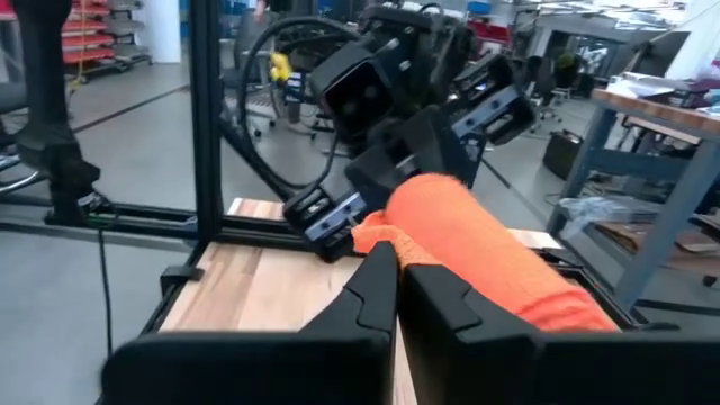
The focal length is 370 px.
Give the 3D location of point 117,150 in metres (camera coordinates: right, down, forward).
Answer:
(-1.809, -0.380, 2.718)

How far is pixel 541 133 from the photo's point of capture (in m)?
4.75

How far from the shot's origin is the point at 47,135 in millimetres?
569

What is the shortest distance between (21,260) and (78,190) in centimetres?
131.5

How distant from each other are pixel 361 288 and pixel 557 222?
2.18 m

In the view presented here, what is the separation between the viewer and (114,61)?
14.499ft

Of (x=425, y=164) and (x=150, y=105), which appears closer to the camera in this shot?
(x=425, y=164)

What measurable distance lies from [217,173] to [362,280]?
610 mm

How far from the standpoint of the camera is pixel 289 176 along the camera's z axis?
2.83 m

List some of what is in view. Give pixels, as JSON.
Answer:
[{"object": "roll", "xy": [484, 259]}]

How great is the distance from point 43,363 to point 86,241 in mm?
702

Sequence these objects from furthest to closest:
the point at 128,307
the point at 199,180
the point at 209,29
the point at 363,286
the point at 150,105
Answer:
the point at 150,105
the point at 128,307
the point at 199,180
the point at 209,29
the point at 363,286

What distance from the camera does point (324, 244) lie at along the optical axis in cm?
27.0

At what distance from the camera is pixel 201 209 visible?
645 mm

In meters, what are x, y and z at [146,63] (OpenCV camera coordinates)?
(-3.038, -1.965, 5.192)

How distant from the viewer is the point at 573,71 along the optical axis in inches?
184.58

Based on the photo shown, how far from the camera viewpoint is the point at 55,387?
1.09 m

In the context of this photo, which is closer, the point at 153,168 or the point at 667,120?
the point at 667,120
